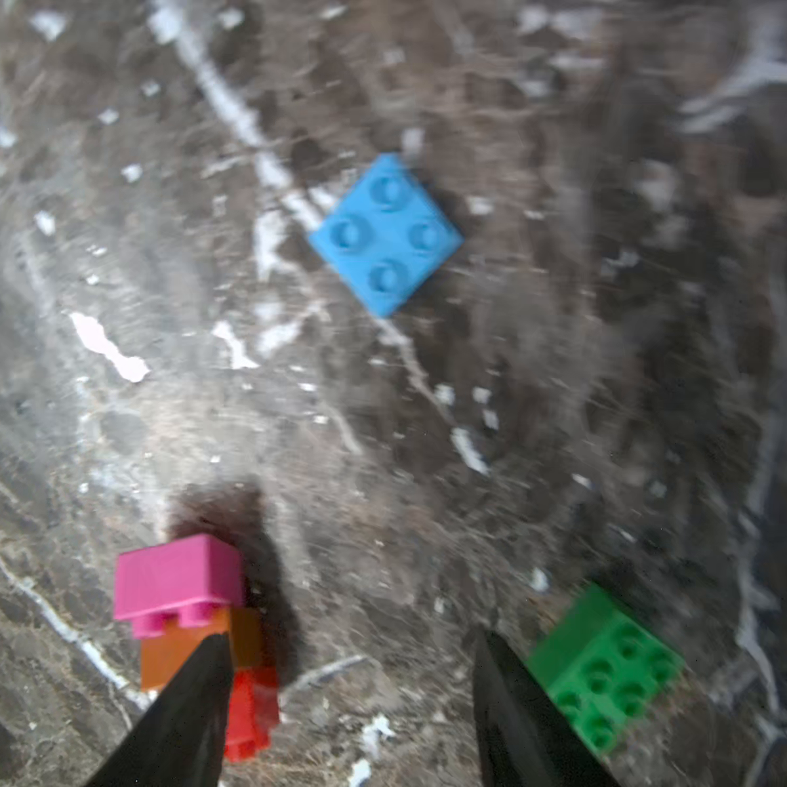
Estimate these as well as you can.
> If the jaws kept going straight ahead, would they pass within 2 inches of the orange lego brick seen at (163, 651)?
No
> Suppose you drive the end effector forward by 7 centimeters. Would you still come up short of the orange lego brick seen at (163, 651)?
No
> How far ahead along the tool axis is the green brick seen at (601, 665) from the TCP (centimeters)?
The fingertips would draw even with the green brick seen at (601, 665) after a forward move of 4.2 centimeters.
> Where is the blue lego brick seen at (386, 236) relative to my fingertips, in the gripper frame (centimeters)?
Using the gripper's own axes, the move from the fingertips to the blue lego brick seen at (386, 236) is 1.2 centimeters to the right, 7.1 centimeters up and 7.7 centimeters forward.
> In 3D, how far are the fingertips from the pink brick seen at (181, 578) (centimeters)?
Measured from the fingertips, the pink brick seen at (181, 578) is 6.8 centimeters away.
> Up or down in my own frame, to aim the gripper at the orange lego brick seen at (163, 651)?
In the end effector's frame, pointing straight at the orange lego brick seen at (163, 651) requires the gripper to move down.
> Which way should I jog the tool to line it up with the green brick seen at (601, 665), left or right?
To center on the green brick seen at (601, 665), the arm must translate right.
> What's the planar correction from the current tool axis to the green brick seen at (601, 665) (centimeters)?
Aligning the claw with the green brick seen at (601, 665) in the gripper's frame takes 9.3 centimeters to the right and 6.3 centimeters down.
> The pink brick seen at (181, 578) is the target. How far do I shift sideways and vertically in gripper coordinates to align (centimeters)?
To center the pink brick seen at (181, 578) on the tool axis, the gripper moves 5.2 centimeters to the left and 2.0 centimeters down.
